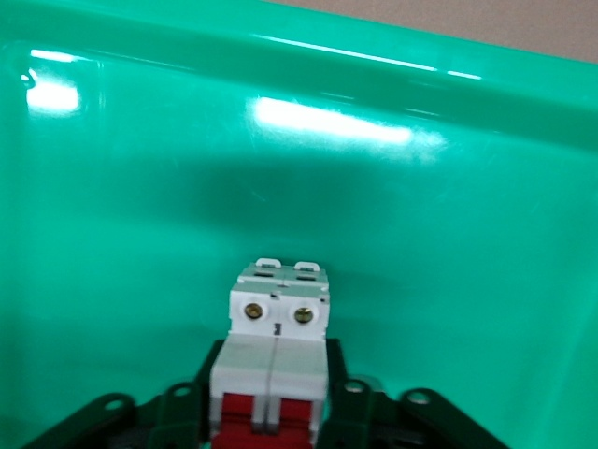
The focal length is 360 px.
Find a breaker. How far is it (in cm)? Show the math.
Position in the image: (268, 378)
Endpoints: (220, 353), (326, 355)
Size in the image = √((326 - 220)² + (355 - 353)²) = 106 px
Actual size ≈ 3.6 cm
Depth = focal length · actual size / size in the image = 360 · 3.6 / 106 = 12.2 cm
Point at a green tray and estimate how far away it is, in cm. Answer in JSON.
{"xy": [185, 139], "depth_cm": 16.0}
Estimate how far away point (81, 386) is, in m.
0.19
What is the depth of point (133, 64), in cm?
15.4
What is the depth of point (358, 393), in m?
0.11
